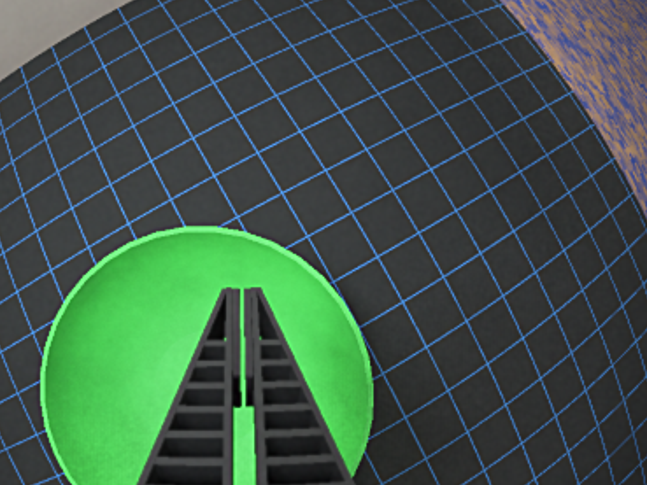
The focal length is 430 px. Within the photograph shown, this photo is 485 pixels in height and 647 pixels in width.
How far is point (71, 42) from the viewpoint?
1.048 ft

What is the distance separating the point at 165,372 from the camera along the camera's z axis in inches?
10.58

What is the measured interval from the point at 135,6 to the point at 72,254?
0.780 feet

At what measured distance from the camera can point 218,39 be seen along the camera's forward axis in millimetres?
329

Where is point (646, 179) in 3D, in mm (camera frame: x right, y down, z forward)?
(1140, -231, 1224)

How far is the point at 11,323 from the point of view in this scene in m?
0.266

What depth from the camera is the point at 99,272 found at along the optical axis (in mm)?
227

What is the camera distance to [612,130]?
1244 millimetres

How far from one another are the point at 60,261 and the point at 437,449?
1.022ft

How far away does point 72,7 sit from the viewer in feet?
1.483

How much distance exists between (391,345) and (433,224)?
92mm

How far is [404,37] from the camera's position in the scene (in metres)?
0.346

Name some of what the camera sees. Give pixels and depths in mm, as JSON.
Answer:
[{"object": "bowl", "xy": [151, 342], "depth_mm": 270}]

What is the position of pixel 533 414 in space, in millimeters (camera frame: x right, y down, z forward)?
(168, 126, 292)
